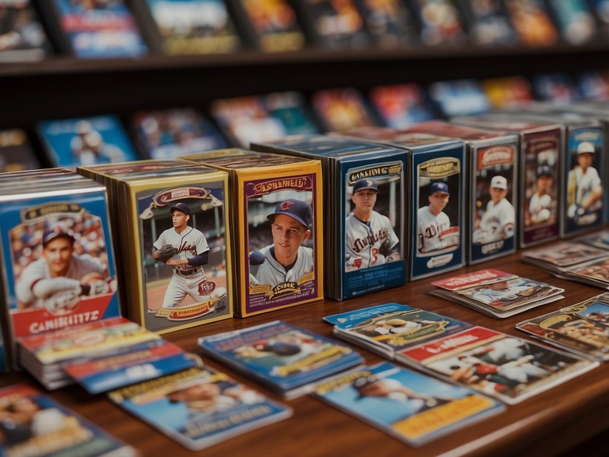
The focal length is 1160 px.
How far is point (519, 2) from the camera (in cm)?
126.0
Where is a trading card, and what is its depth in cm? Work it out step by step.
Pixel: (85, 141)
Edges: (41, 139), (131, 144)
Size in the image = √((131 − 41)² + (144 − 139)²) = 90 px
True size ≈ 7.0 cm
Distance from the camera = focal length × true size / size in the image = 1160 × 7.0 / 90 = 90.2 cm
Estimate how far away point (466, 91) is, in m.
1.26
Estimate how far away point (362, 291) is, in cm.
59.5
